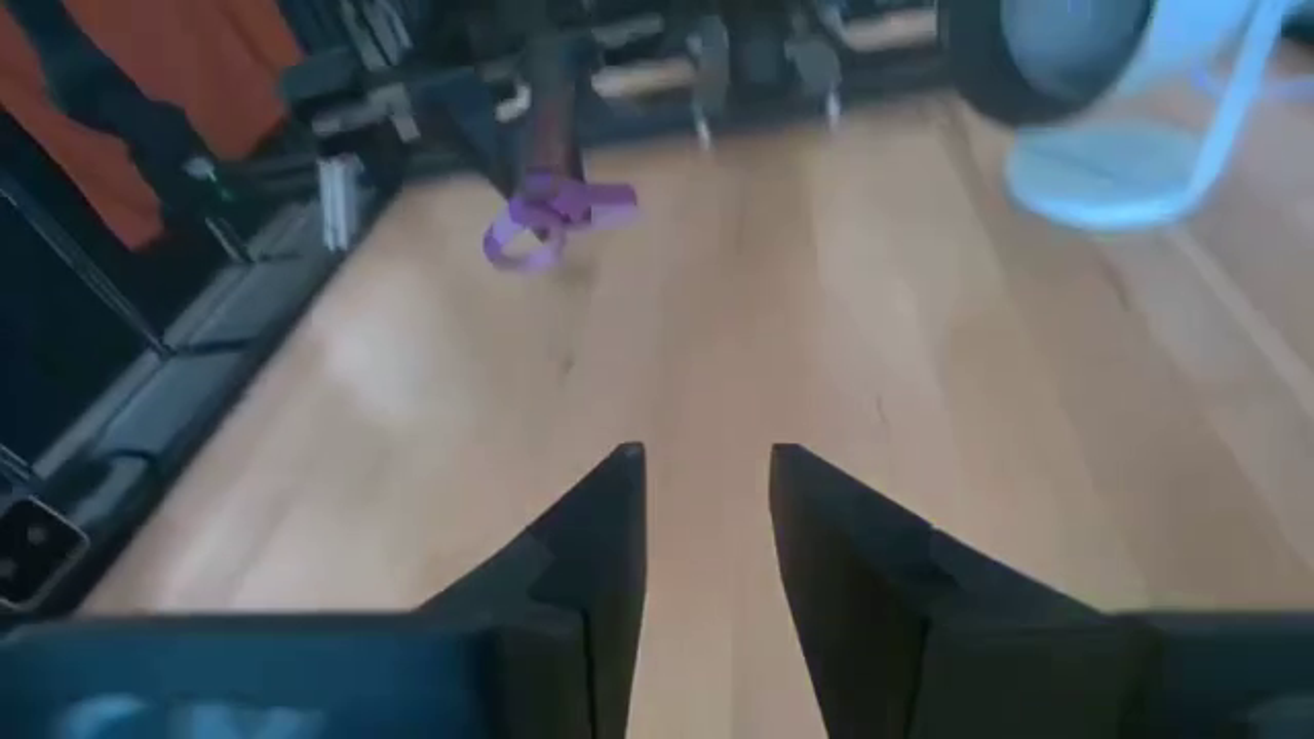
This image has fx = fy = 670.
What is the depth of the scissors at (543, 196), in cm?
29.4
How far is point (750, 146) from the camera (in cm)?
52.1
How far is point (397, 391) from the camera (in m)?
0.394
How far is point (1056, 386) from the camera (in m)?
0.285
